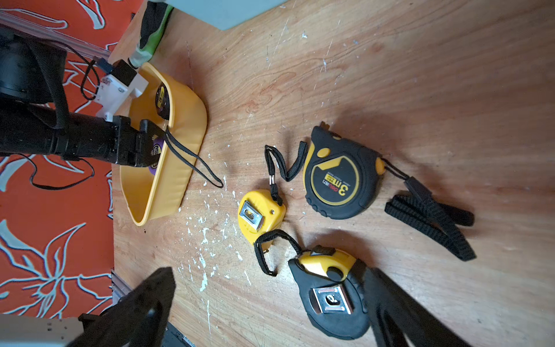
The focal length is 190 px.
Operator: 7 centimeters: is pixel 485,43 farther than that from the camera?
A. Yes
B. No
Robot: A.
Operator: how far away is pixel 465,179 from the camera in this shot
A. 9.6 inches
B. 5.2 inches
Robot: B.
